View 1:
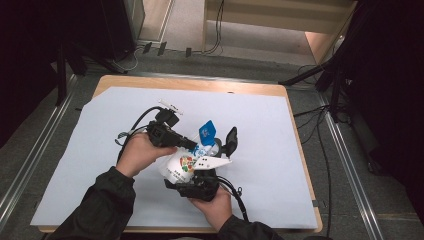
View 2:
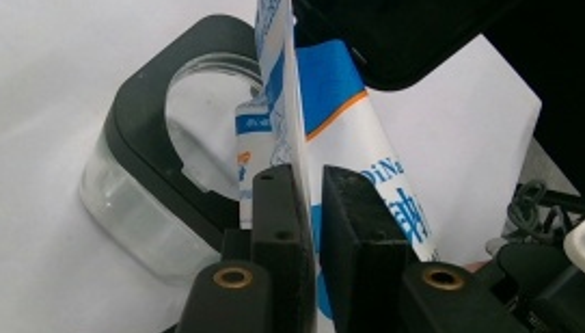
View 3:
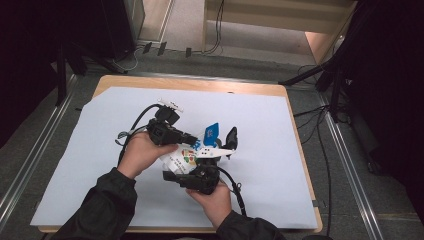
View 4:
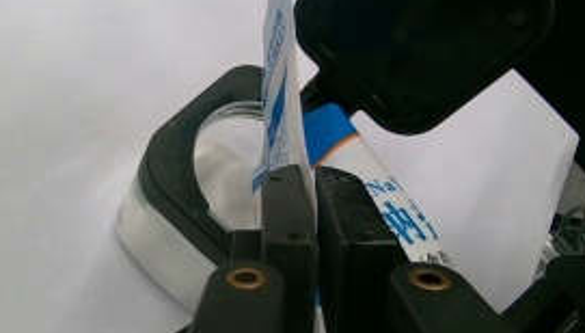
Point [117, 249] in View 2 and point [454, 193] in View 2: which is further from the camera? point [454, 193] in View 2
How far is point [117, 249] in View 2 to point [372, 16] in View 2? 0.142 metres
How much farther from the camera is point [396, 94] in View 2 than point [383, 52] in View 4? 0.161 metres
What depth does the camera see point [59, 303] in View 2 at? 0.181 metres
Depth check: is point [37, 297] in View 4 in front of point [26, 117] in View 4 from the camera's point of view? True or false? true
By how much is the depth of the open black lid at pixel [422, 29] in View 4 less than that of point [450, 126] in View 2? 0.190 metres
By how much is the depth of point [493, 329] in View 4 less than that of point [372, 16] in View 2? 0.112 metres
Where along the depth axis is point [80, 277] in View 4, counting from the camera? 0.200 metres
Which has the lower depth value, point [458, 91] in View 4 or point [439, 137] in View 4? point [458, 91] in View 4
